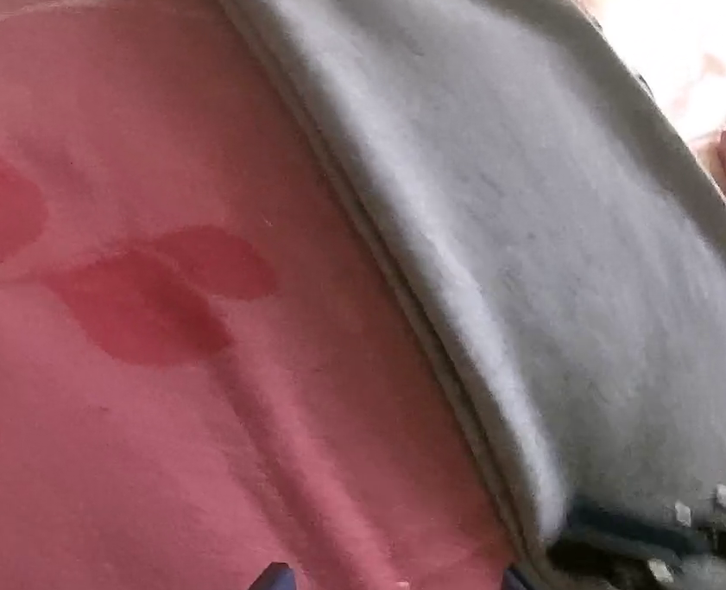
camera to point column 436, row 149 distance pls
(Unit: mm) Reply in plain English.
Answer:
From where the picture was taken, point column 436, row 149 is about 273 millimetres away.
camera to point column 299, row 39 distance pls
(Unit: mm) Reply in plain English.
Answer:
From where the picture was taken, point column 299, row 39 is about 262 millimetres away.
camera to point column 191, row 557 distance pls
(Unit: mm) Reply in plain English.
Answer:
From where the picture was taken, point column 191, row 557 is about 190 millimetres away.
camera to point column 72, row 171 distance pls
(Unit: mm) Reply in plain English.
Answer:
From where the picture was taken, point column 72, row 171 is about 227 millimetres away.
